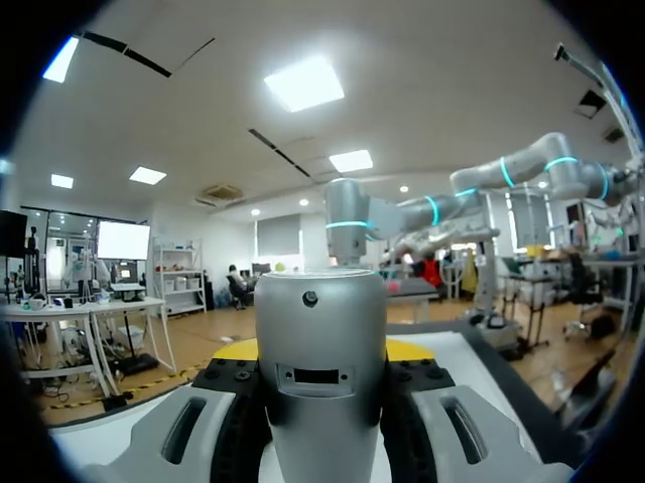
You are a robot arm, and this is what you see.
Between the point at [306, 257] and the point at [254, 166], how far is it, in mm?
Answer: 2738 mm
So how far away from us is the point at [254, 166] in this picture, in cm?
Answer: 314.2 cm
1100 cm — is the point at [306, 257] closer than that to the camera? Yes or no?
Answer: yes
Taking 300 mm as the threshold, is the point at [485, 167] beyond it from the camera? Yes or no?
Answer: yes
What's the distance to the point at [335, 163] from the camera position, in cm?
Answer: 327.5 cm
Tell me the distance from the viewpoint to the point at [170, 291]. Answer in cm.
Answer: 345.4 cm
